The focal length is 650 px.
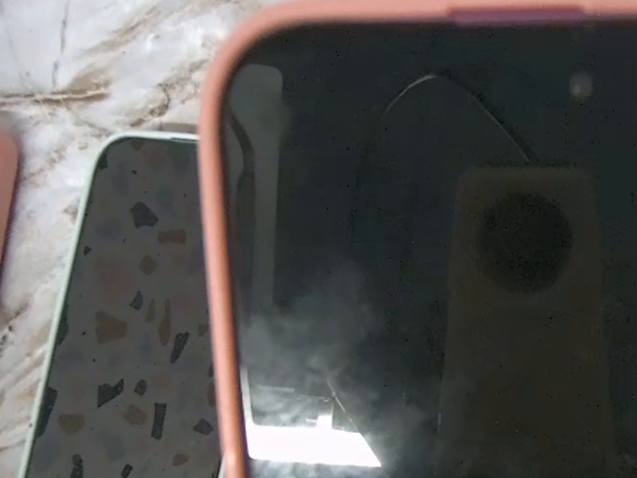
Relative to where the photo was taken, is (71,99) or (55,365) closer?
(55,365)

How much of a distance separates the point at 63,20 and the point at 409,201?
0.804 feet

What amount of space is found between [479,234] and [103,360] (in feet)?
0.587

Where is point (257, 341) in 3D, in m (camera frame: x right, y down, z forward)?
(-0.007, 0.012, 0.085)

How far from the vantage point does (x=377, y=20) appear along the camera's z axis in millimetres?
81

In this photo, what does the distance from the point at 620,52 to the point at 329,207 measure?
0.125 feet

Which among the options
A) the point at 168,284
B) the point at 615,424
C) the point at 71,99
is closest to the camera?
the point at 615,424

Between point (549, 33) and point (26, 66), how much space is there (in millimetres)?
257

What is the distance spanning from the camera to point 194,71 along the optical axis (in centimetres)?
26.1

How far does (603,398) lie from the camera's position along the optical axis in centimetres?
7.2

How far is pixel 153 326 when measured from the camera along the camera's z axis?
226 millimetres

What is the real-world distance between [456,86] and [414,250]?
1.9 centimetres

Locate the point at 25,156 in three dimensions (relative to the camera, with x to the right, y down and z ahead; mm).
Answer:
(-98, -24, 285)

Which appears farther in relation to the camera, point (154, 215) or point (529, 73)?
point (154, 215)

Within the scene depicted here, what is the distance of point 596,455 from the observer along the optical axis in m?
0.072

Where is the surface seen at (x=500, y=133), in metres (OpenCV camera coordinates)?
(0.021, -0.012, 0.077)

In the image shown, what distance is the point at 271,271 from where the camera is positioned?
84mm

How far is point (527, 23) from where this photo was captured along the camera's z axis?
2.99 inches

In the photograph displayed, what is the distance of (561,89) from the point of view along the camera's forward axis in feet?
0.244

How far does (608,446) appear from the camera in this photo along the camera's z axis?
0.071m

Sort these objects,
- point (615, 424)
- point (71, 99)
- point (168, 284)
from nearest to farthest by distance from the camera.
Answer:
point (615, 424), point (168, 284), point (71, 99)

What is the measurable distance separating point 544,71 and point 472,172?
0.014 metres
